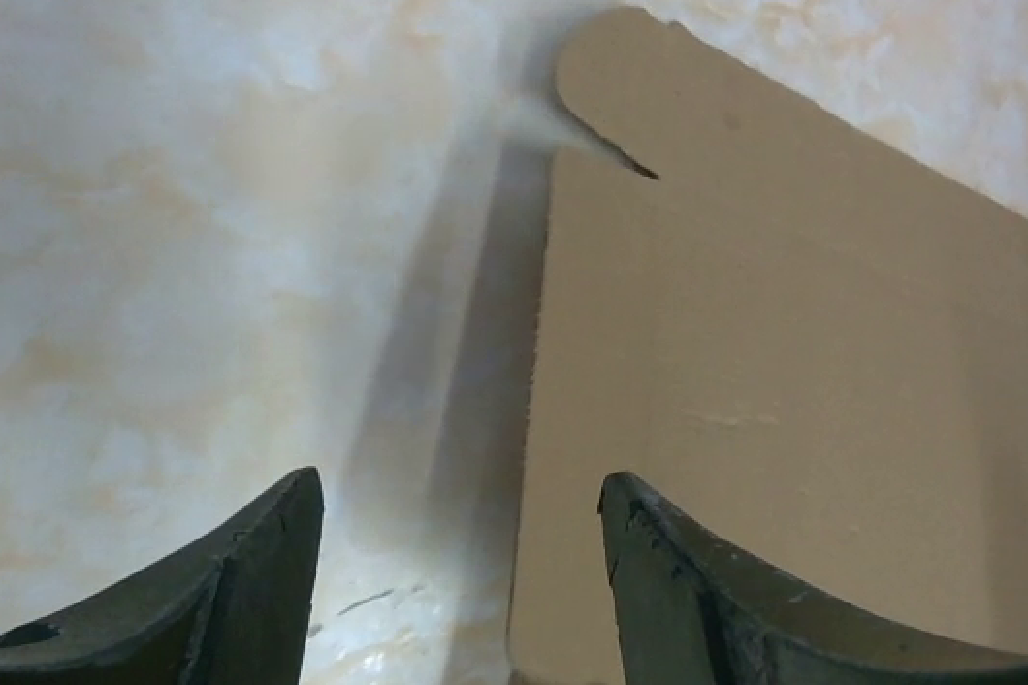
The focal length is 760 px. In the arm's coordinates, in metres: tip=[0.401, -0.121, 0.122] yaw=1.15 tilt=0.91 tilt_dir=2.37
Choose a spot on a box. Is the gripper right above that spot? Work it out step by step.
Box: at (846, 266)
Where the gripper would land: (342, 443)
Gap right in the image ≈ 0.222 m
Gap up in the image ≈ 0.069 m
Image right, in the arm's axes = (cos(yaw), sin(yaw)) = (cos(1.15), sin(1.15)) = (0.408, 0.913)
Image up, in the arm's axes = (-sin(yaw), cos(yaw)) = (-0.913, 0.408)
Move = gap right · image right + gap up · image up = 0.222 · (0.408, 0.913) + 0.069 · (-0.913, 0.408) = (0.028, 0.231) m
Target = tip + move = (0.401, -0.121) + (0.028, 0.231) = (0.429, 0.110) m
Distance to move = √(0.028² + 0.231²) = 0.233 m
Lined up (within 0.02 m)? 0.233 ≥ 0.02, so no
